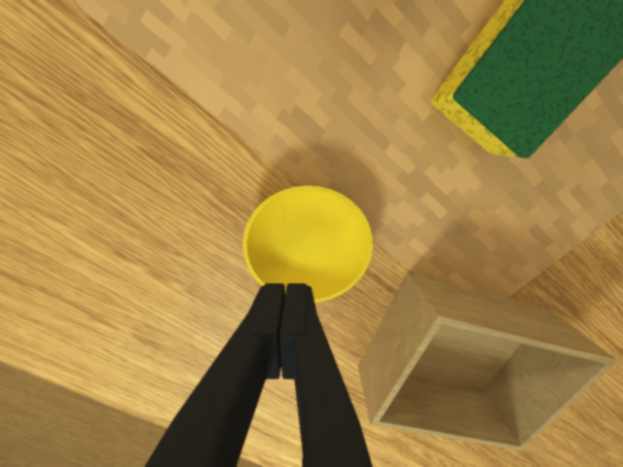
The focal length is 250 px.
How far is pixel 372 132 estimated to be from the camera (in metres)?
0.18

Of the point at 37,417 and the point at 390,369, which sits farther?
the point at 37,417

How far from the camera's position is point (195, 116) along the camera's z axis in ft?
0.58

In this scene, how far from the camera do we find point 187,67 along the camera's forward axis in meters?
0.16

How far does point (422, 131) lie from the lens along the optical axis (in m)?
0.18

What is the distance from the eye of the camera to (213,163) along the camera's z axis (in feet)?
0.62

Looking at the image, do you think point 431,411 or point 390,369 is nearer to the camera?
point 390,369

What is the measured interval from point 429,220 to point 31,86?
0.30 m

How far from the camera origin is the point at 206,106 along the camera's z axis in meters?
0.17

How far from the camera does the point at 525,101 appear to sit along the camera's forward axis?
0.475 feet

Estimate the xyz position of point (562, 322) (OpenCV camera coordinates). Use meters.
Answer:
(0.234, 0.083, 0.231)

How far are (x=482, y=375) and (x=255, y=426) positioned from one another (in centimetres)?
27.9

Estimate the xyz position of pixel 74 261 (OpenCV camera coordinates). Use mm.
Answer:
(-209, 24, 219)

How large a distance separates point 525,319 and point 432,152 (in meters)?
0.17

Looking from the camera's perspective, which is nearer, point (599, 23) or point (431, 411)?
point (599, 23)

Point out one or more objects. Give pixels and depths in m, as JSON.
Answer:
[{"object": "bowl", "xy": [309, 240], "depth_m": 0.210}, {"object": "bin", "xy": [473, 365], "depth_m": 0.275}, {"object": "sponge", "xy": [531, 71], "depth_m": 0.139}]

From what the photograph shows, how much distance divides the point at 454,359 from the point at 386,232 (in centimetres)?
17.5

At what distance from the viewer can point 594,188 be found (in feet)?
0.66
